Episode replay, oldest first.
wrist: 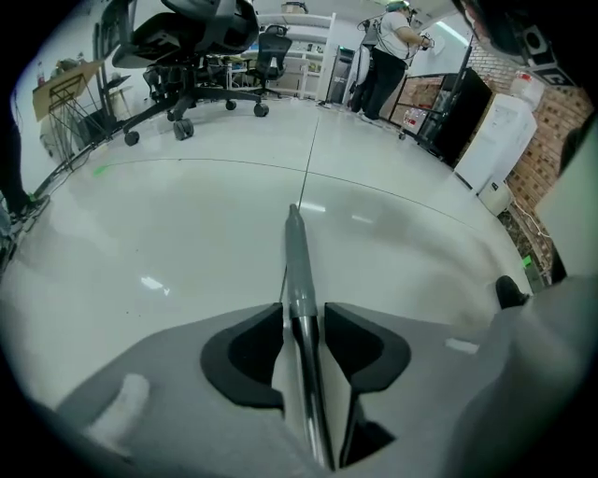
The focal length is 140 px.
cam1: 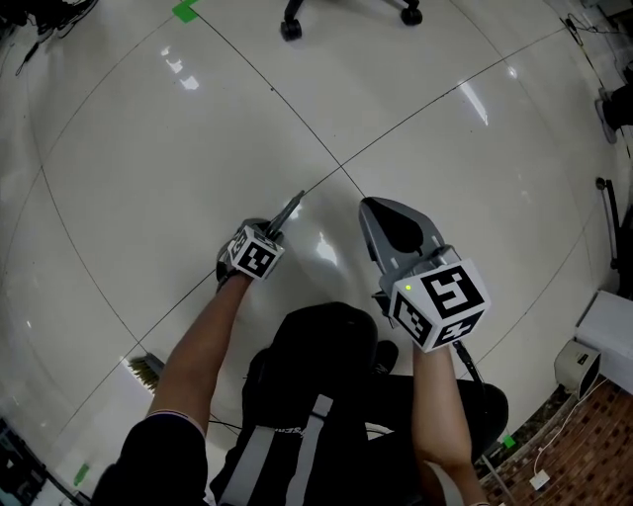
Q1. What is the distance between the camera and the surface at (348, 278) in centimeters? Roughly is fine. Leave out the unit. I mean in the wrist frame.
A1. 13

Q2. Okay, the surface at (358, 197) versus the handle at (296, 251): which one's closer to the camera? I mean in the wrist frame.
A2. handle at (296, 251)

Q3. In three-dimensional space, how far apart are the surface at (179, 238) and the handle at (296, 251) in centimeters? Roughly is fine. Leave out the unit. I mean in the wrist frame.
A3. 13

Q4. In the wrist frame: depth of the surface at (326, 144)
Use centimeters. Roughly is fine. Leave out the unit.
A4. 36

